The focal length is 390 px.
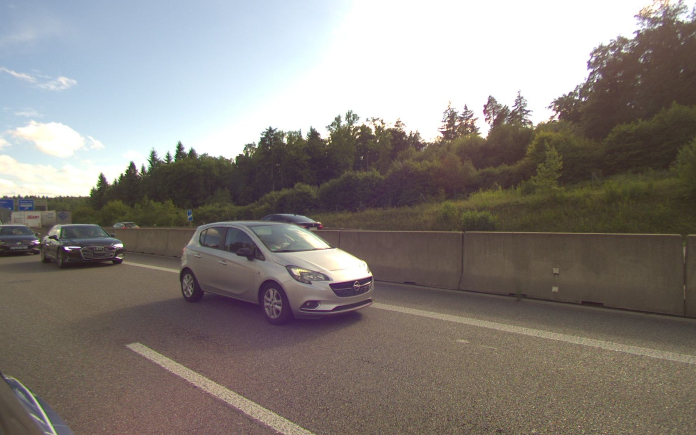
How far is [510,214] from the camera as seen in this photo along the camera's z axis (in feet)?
95.6

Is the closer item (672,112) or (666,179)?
(666,179)

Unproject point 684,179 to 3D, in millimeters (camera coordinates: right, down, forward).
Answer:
(19676, -2172, 22707)

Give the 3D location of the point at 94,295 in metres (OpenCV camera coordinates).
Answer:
(-5.20, 1.57, 8.03)

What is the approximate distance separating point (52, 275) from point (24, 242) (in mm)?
9827

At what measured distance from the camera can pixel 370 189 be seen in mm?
46044

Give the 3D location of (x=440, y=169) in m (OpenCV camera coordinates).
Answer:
(10.36, -5.23, 43.56)

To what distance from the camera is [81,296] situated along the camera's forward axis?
7.88 meters

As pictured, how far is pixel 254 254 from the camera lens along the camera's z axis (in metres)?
6.03

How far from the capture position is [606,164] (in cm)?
3345

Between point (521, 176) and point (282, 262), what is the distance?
118 feet

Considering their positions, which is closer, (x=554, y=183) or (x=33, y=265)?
(x=33, y=265)

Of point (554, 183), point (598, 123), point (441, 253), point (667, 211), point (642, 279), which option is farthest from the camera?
point (598, 123)

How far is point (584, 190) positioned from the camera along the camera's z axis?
101ft

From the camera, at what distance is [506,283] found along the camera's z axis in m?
7.37

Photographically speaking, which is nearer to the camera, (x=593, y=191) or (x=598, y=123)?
(x=593, y=191)

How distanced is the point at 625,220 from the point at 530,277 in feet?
69.2

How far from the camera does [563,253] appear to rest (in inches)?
267

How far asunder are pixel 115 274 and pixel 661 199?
2941 cm

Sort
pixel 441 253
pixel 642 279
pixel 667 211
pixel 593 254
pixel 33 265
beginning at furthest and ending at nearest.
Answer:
pixel 667 211 > pixel 33 265 > pixel 441 253 > pixel 593 254 > pixel 642 279

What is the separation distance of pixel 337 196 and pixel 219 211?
111 feet

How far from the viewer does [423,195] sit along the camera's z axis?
43.1m

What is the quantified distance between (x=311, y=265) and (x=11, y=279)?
10.4 meters
